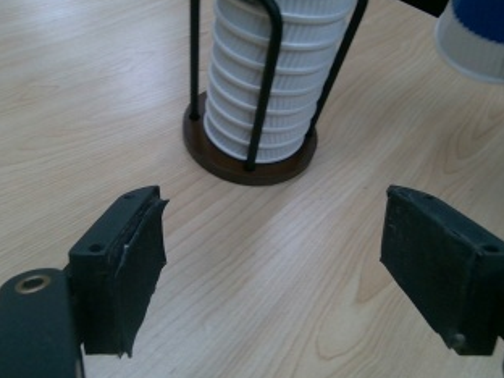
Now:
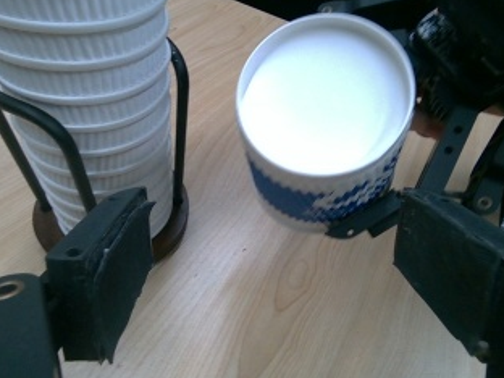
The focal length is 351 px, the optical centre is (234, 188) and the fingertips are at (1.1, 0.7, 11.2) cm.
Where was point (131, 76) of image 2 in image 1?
out of view
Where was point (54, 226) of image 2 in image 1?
[202, 135]
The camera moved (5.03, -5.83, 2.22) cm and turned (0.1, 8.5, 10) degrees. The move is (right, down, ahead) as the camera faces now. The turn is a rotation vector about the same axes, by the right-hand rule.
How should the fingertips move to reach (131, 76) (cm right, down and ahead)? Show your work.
Same point in image 1: out of view, so can't triangulate
Estimated depth ≈ 14.3 cm
Right of the camera = (x − centre x) × depth / focal length = (131 − 234) × 14.3 / 351 = -4.2 cm
Down from the camera = (y − centre y) × depth / focal length = (76 − 188) × 14.3 / 351 = -4.6 cm
From the fingertips = (right, down, depth) − fingertips = (-4.2, -4.6, 14.3) − (1.1, 0.7, 11.2) = (-5.3, -5.3, 3.1) cm
Is that point where the fingertips would close? no
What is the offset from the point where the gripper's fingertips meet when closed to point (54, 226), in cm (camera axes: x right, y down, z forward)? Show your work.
Same point in image 1: (202, 135)
Lens distortion: small
With the camera's turn undone = (202, 135) rotated by (-0.1, -8.5, -10) degrees = (140, 145)
Parallax in x = 140 − 54 = 86 px
Pixels from centre = 140 − 234 = -94 px
Depth = (focal length × move right − pixels from centre × move ahead) / parallax = (351 × 5.03 − (-94) × 2.22) / 86 = (1765.53 − (-208.68)) / 86 = 1974.21 / 86 = 23.0 cm
Right of the camera = (x − centre x) × depth / focal length = (54 − 234) × 23.0 / 351 = -11.8 cm
Down from the camera = (y − centre y) × depth / focal length = (226 − 188) × 23.0 / 351 = 2.5 cm
From the fingertips = (right, down, depth) − fingertips = (-11.8, 2.5, 23.0) − (1.1, 0.7, 11.2) = (-12.9, 1.8, 11.8) cm
Is that point where the fingertips would close? no
